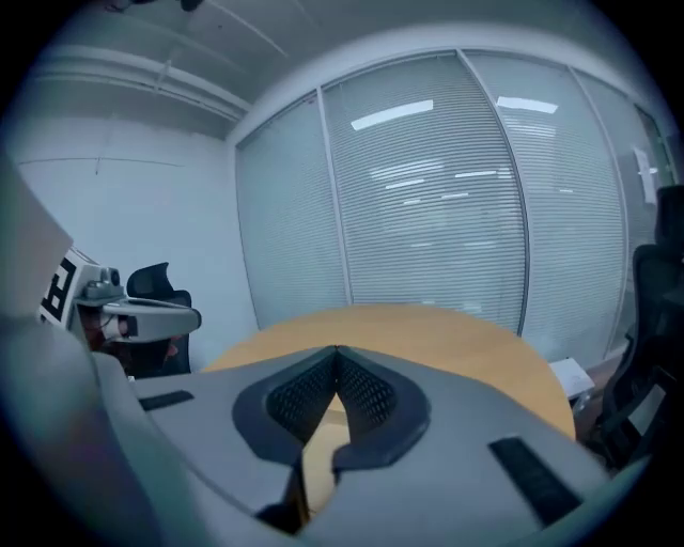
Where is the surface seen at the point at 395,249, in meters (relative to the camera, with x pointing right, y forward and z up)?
(0.312, 0.909, 0.122)

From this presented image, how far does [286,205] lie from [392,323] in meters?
1.121

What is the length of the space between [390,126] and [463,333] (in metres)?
1.145

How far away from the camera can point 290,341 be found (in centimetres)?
57.9

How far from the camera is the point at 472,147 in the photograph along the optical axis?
613 mm

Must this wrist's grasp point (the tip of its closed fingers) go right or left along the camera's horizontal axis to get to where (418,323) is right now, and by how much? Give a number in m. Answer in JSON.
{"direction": "right", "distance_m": 0.309}

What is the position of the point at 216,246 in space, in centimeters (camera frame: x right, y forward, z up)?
(-124.7, 135.5, 24.0)

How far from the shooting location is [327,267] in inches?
43.91

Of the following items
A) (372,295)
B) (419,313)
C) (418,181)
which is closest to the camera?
(419,313)

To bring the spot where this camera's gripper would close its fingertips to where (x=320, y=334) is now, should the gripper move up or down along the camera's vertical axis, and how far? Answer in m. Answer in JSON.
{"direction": "down", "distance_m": 0.203}

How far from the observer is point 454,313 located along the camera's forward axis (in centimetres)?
59.7

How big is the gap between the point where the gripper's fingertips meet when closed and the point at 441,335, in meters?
0.521

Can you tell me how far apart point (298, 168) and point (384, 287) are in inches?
42.11

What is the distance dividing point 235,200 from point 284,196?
78.9 centimetres

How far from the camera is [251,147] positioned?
1.279m

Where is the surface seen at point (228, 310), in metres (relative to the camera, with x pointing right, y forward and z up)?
(-1.135, 1.388, -0.398)

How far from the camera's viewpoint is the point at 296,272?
4.097 ft

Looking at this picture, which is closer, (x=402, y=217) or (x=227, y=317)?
(x=402, y=217)

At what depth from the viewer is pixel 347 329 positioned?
2.066ft

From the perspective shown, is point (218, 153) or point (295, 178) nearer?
point (295, 178)

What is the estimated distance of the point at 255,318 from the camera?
1601mm

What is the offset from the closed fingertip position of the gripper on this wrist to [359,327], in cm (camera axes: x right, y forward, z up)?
(7.8, 52.8, -18.0)

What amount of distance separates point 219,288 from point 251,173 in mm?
1169

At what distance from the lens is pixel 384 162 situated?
840mm

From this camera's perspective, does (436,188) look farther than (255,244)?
No

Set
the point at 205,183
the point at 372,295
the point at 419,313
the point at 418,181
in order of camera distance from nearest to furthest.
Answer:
the point at 419,313, the point at 418,181, the point at 372,295, the point at 205,183

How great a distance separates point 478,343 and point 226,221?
207.6 cm
